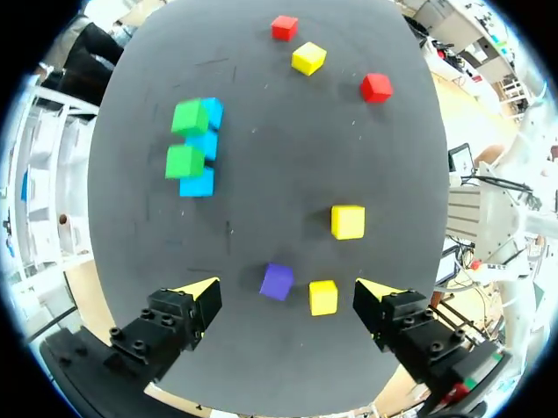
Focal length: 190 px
Tell me if the purple cube located at (278, 280) is beyond 8.5 centimetres from the camera.
yes
Tell me if point (213, 216) is beyond 40 centimetres from the camera.
no
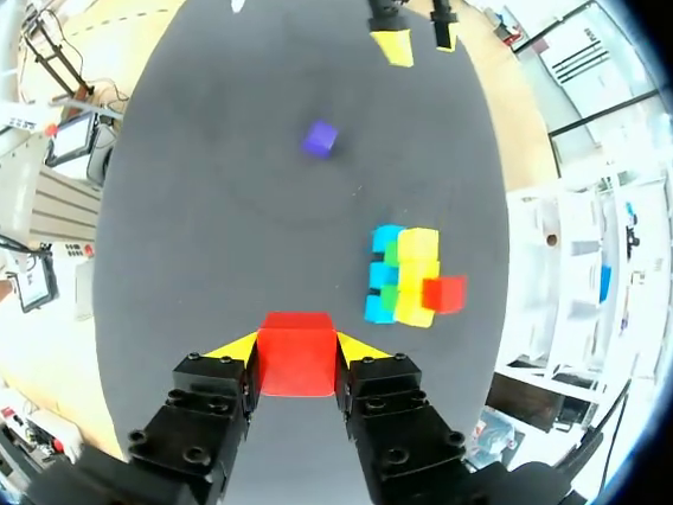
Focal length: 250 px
Tell me if the bare yellow cube located at (420, 248) is beyond 10 centimetres from the camera.
yes
Tell me if point (437, 394) is beyond 20 centimetres from the camera.
yes
